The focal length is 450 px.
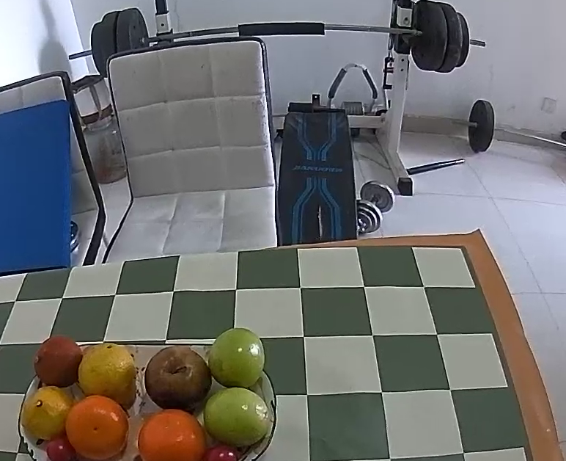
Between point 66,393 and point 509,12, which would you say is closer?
point 66,393

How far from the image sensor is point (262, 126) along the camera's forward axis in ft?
3.736

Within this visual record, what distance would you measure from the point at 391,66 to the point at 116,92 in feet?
4.244

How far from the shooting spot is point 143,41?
1717mm

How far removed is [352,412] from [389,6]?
2.072m

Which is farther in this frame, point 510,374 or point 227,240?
point 227,240

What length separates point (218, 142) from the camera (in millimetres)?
1165

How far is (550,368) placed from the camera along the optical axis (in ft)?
4.192

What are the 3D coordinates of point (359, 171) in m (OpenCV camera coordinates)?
(0.358, -0.287, 2.108)

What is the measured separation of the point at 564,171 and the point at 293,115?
1.580 metres

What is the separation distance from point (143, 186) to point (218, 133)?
25.8 centimetres

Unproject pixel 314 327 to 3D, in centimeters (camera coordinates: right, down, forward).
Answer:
(3.7, 11.1, 51.1)

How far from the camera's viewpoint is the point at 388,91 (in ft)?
6.751

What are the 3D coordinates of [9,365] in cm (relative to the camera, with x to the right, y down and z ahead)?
(-34.1, 15.2, 47.1)

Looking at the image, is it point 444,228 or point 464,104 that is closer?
point 444,228

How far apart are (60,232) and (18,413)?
0.654m

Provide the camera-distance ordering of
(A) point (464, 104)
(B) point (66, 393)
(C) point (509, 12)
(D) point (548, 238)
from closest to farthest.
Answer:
(B) point (66, 393), (D) point (548, 238), (C) point (509, 12), (A) point (464, 104)

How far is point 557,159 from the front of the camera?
2362 mm

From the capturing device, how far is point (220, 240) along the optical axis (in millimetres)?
1081

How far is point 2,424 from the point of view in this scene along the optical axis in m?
0.409

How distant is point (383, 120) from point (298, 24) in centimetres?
69.1

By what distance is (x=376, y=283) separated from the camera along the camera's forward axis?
1.848ft

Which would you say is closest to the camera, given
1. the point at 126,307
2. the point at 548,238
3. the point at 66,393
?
the point at 66,393
